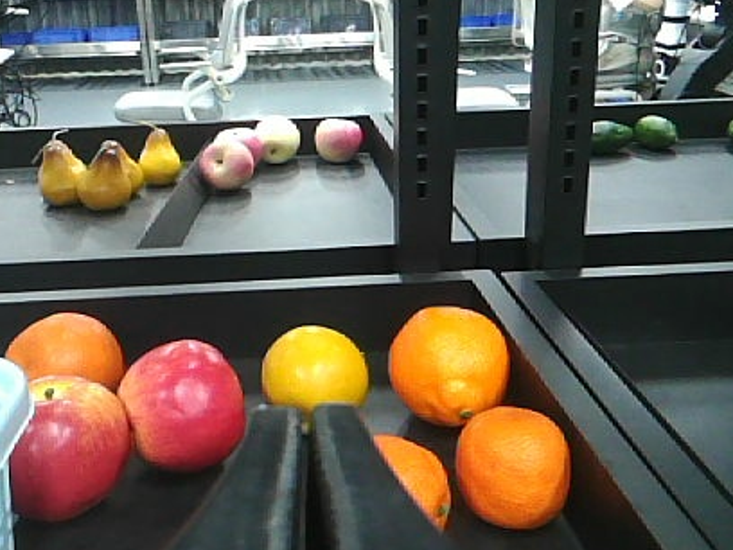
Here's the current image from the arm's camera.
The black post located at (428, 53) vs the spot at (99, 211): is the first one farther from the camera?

nope

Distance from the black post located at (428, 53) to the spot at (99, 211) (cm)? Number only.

69

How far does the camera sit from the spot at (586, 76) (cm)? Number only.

78

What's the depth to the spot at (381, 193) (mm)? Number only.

1346

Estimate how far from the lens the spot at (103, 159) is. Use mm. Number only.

1267

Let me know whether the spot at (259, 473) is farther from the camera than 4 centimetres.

yep

